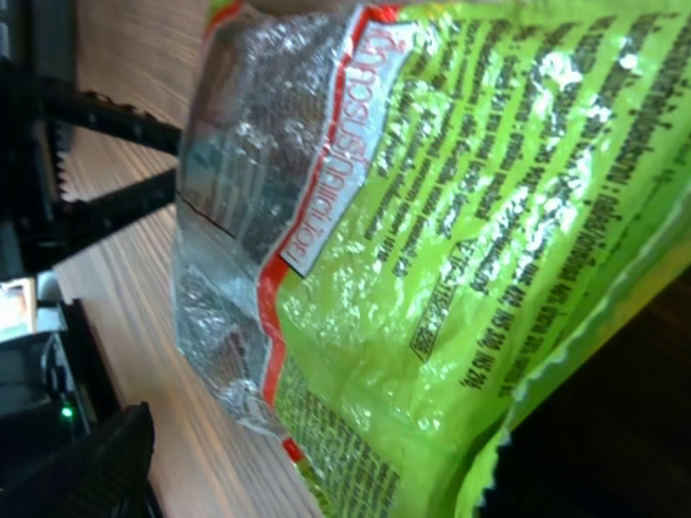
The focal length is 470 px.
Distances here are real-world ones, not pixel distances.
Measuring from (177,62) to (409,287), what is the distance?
176 mm

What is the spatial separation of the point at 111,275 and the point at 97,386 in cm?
11.0

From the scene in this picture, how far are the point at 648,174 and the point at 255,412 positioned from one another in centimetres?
10.5

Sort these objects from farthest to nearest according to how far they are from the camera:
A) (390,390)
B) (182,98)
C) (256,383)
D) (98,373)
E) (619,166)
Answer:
(98,373), (182,98), (256,383), (390,390), (619,166)

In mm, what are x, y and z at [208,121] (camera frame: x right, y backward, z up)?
(-41, -137, 41)

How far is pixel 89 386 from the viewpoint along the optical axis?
0.38 metres

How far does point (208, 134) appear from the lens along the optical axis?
0.14m

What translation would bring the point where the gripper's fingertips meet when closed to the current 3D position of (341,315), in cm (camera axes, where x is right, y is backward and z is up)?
(0.7, -0.1, 2.3)

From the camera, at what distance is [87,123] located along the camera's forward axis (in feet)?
0.47

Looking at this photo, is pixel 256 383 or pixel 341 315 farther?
pixel 256 383

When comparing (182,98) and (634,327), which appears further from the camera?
(182,98)

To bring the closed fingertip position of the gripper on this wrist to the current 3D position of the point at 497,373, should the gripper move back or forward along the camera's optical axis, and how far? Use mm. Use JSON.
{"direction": "back", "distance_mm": 20}

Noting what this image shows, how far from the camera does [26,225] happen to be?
0.14 meters

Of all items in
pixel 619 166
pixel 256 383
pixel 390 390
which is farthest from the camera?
pixel 256 383

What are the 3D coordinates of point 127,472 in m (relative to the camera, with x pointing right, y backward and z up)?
(-0.039, -0.080, -0.038)

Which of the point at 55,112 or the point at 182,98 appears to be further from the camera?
the point at 182,98

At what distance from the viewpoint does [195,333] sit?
0.14 m

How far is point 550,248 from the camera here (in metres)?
0.07

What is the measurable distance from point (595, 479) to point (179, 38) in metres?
0.22

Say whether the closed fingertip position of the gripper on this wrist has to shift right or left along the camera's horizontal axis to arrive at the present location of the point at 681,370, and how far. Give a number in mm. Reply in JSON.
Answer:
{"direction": "right", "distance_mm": 59}

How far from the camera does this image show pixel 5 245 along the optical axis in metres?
0.14

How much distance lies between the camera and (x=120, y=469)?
7.6 cm

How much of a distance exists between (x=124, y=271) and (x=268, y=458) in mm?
194

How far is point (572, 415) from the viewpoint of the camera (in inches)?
3.46

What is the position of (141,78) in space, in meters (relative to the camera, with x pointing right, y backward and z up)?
(-0.111, -0.244, 0.098)

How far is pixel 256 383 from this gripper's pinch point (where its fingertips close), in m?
0.03
